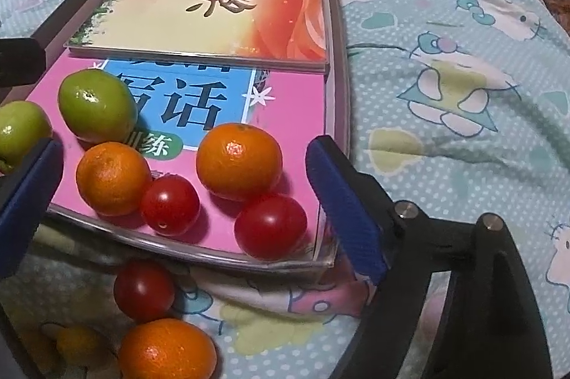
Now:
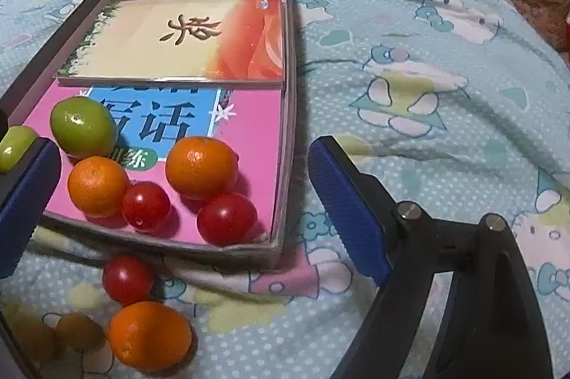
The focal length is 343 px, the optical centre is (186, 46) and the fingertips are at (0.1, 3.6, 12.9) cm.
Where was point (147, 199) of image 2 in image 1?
[173, 197]
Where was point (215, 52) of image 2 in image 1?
[249, 27]
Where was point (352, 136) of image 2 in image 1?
[403, 131]
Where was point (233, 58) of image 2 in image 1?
[270, 34]
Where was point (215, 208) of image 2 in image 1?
[258, 213]
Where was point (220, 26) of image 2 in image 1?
out of view
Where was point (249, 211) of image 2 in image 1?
[299, 219]
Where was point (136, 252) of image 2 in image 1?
[156, 259]
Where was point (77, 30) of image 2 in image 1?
out of view
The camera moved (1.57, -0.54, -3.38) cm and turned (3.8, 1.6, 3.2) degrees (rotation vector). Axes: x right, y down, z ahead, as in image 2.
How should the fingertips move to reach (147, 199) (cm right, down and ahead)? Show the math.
In image 1: (173, 197)
Lens distortion: too large to triangulate
Estimated depth: about 17.0 cm
Right of the camera: about -2.1 cm
Down from the camera: about 8.2 cm
Offset = (right, down, depth) - fingertips = (-2.1, 8.2, 17.0) - (0.1, 3.6, 12.9) = (-2.2, 4.6, 4.1) cm
Between the fingers? no
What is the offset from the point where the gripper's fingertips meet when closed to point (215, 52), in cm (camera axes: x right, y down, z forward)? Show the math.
In image 1: (249, 27)
Lens distortion: small
Corrected for the turn = (249, 27) rotated by (-3.8, -1.6, -3.2) degrees = (239, 47)
Parallax in x = 239 - 215 = 24 px
Pixels from centre = 239 - 186 = 53 px
Depth = (focal length * move right - pixels from centre * move ahead) / parallax = (343 * 1.57 - 53 * (-3.38)) / 24 = (538.51 - (-179.14)) / 24 = 717.65 / 24 = 29.9 cm
Right of the camera = (x - centre x) * depth / focal length = (215 - 186) * 29.9 / 343 = 2.5 cm
Down from the camera = (y - centre y) * depth / focal length = (52 - 46) * 29.9 / 343 = 0.5 cm
Offset = (right, down, depth) - fingertips = (2.5, 0.5, 29.9) - (0.1, 3.6, 12.9) = (2.4, -3.1, 17.0) cm
Between the fingers? no
